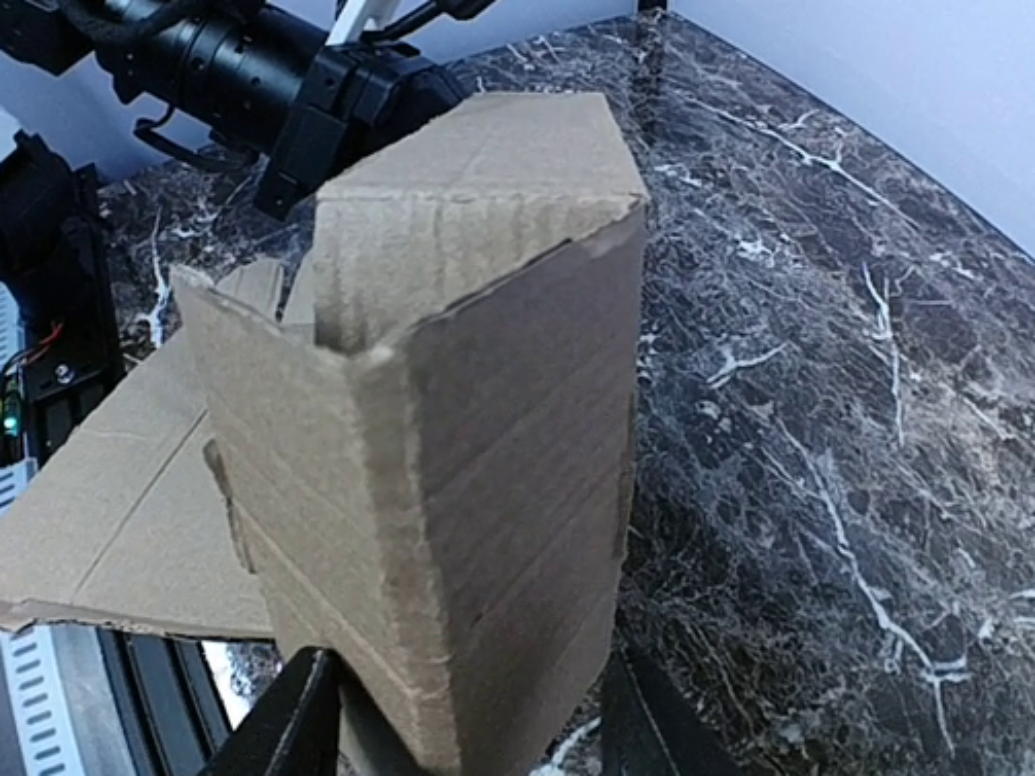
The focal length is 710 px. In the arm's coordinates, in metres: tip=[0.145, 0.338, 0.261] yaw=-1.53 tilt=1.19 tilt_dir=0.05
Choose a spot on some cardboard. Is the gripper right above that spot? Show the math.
Cardboard: at (414, 470)
Spot straight below the gripper: (472, 681)
Gap right in the image ~ -0.003 m
Gap up in the image ~ 0.008 m
Image right, in the arm's axes = (cos(yaw), sin(yaw)) = (cos(-1.53), sin(-1.53)) = (0.041, -0.999)
Image up, in the arm's axes = (-sin(yaw), cos(yaw)) = (0.999, 0.041)
Move = gap right * image right + gap up * image up = -0.003 * (0.041, -0.999) + 0.008 * (0.999, 0.041) = (0.008, 0.003) m
Target = tip + move = (0.145, 0.338) + (0.008, 0.003) = (0.153, 0.341) m
Length of the move = sqrt(0.008**2 + 0.003**2) = 0.009 m
Lined up (within 0.02 m)? 0.009 < 0.02, so yes
